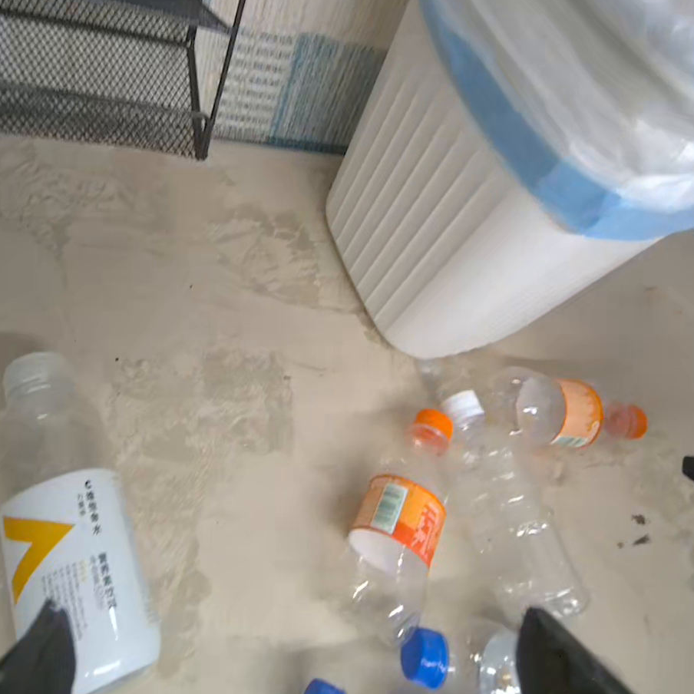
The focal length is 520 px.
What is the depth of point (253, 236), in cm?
47.8
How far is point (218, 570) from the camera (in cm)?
34.3
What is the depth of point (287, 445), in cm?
39.7
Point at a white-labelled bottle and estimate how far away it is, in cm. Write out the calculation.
Location: (65, 530)
Opposite edges: (15, 360), (103, 688)
Span in pixels = √((103 - 15)² + (688 - 360)²) = 340 px
Physical span ≈ 18.5 cm
Depth = focal length × physical span / span in pixels = 520 × 18.5 / 340 = 28.3 cm
